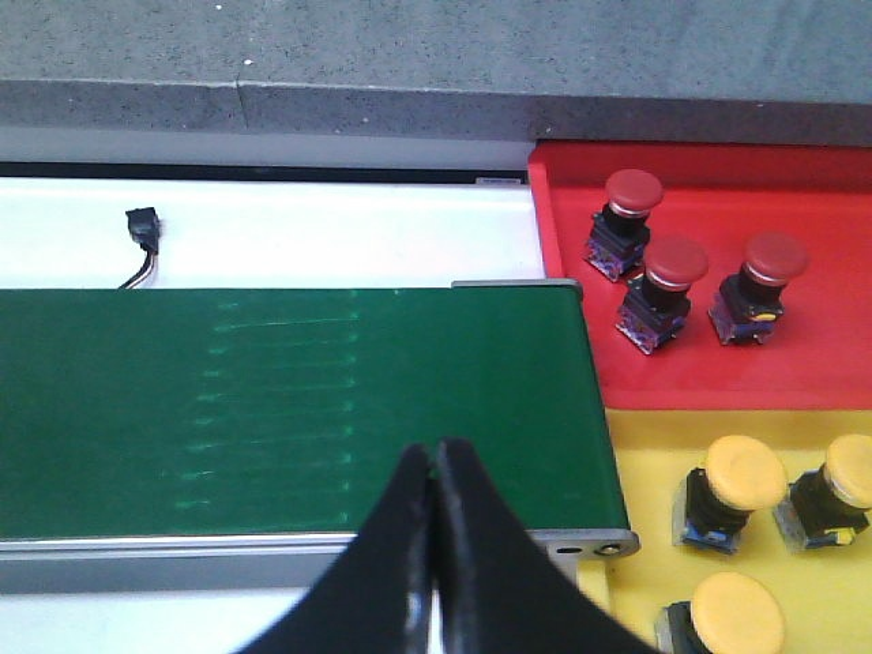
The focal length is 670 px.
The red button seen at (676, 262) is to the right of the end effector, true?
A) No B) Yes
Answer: B
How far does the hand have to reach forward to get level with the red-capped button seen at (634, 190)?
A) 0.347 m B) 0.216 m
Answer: A
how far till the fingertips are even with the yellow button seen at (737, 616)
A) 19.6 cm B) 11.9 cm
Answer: B
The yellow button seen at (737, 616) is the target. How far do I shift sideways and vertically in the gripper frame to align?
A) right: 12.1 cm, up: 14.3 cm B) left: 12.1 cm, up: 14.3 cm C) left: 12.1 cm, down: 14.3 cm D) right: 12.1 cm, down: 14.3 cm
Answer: D
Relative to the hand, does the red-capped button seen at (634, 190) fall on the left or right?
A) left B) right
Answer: B
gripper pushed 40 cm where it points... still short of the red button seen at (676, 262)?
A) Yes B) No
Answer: B
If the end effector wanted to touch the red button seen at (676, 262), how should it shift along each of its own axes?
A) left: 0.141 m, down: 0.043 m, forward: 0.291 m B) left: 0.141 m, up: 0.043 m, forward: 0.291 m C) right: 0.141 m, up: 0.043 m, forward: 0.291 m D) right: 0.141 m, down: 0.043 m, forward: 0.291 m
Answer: D
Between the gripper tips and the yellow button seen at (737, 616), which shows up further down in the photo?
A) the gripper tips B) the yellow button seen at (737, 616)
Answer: B
